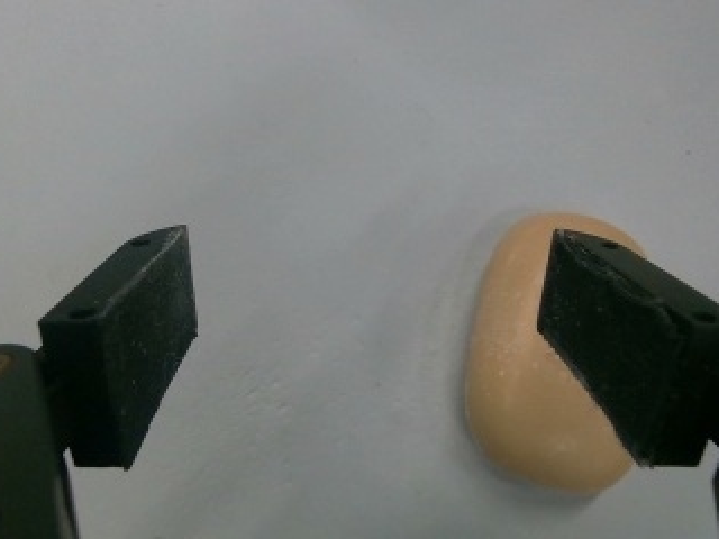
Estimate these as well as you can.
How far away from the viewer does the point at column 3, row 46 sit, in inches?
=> 8.7in.
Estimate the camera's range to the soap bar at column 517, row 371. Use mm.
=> I'd estimate 150mm.
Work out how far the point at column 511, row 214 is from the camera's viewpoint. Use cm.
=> Roughly 19.7cm.
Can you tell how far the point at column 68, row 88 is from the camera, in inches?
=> I'd say 8.4in.
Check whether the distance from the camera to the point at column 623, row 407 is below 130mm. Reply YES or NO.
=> YES
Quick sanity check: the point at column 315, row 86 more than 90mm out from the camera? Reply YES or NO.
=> YES
